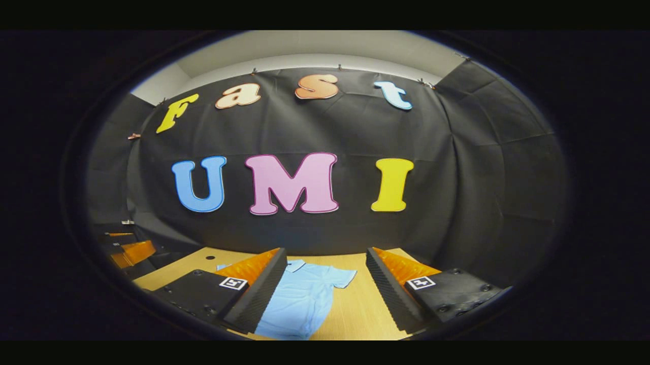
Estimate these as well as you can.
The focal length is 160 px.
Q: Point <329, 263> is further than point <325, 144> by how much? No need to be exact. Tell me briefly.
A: Approximately 94 millimetres.
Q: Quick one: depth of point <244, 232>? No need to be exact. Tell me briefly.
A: Roughly 624 millimetres from the viewpoint.
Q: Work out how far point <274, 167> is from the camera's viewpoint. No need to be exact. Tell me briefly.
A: I'd estimate 550 millimetres.
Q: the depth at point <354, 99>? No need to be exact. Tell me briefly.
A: Looks like 505 millimetres.
